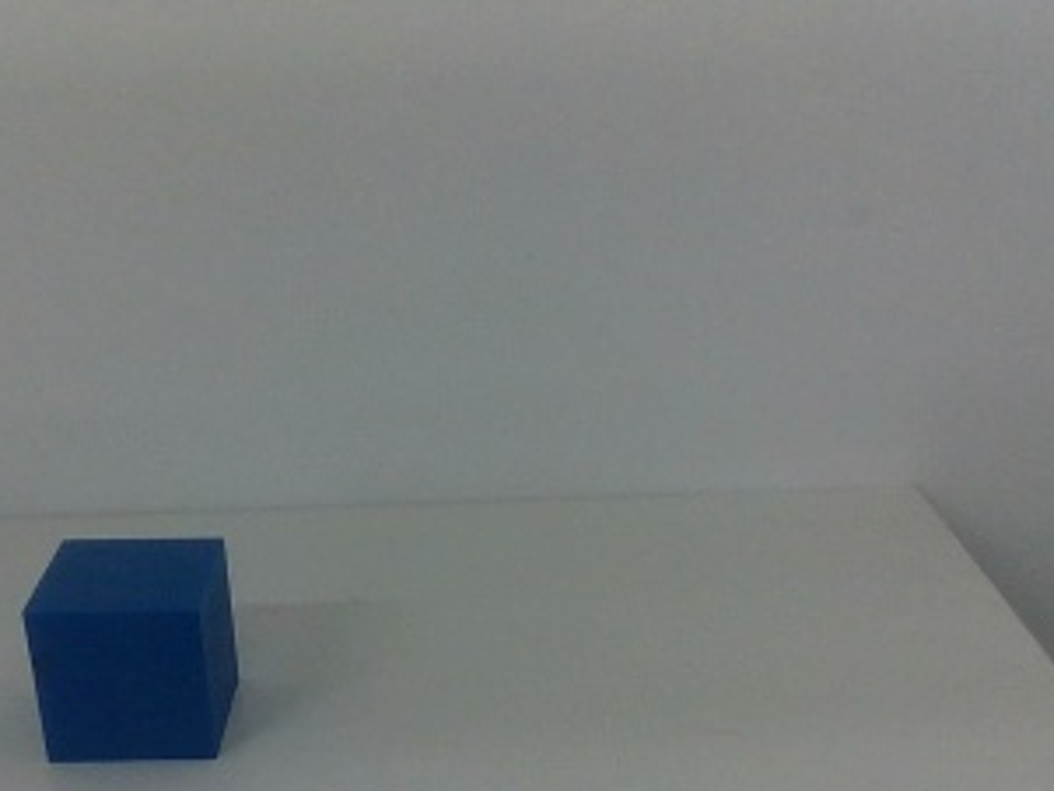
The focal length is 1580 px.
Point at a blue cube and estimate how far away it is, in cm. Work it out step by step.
Pixel: (131, 631)
Opposite edges: (131, 540), (131, 757)
Apparent span = 757 - 540 = 217 px
Physical span ~ 6.8 cm
Distance = focal length * physical span / apparent span = 1580 * 6.8 / 217 = 49.5 cm
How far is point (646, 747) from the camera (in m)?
0.473
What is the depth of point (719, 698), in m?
0.498
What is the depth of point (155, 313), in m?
0.622
